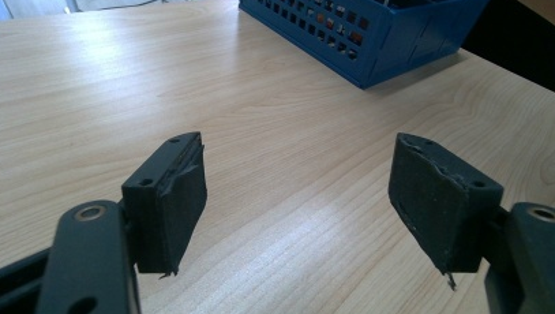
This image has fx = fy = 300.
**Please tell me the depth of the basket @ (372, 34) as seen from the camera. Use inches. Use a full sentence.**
Relative to the camera, the basket @ (372, 34) sits at a depth of 11.9in.

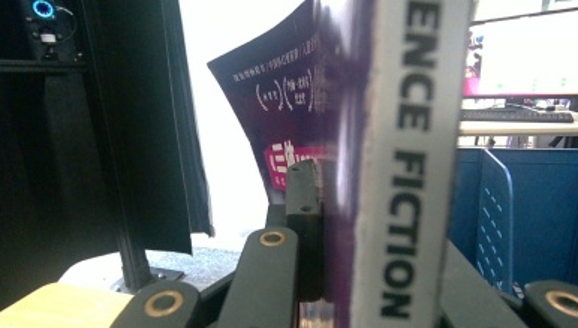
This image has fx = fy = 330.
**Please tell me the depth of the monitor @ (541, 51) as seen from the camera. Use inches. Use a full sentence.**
Relative to the camera, the monitor @ (541, 51) sits at a depth of 56.6in.

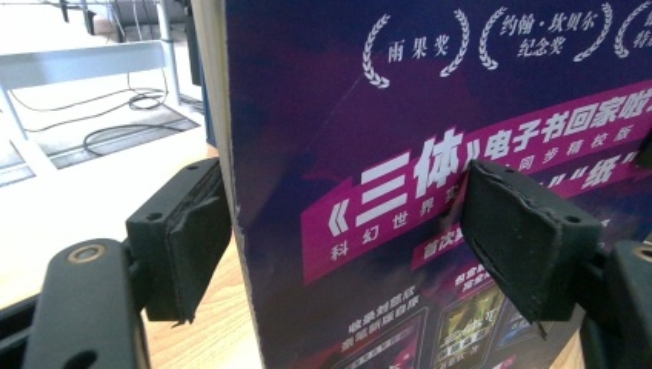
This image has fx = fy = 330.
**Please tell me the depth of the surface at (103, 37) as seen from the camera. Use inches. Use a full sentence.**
Relative to the camera, the surface at (103, 37) sits at a depth of 95.5in.

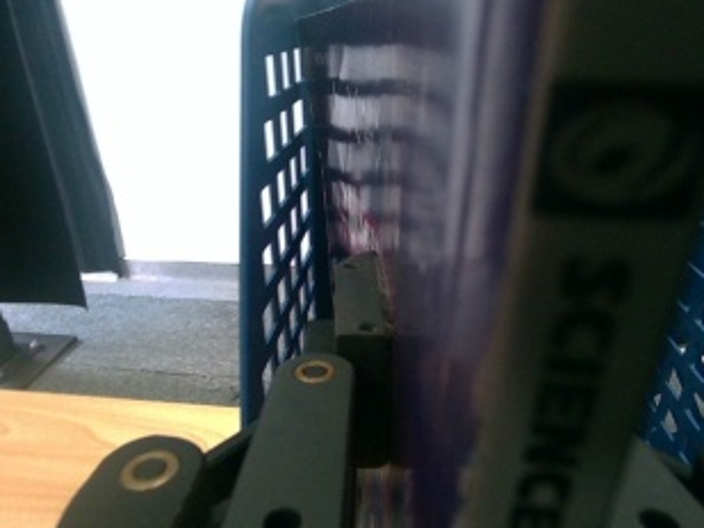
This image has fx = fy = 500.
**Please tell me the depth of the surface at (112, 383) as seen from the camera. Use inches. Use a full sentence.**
Relative to the camera, the surface at (112, 383) sits at a depth of 52.3in.

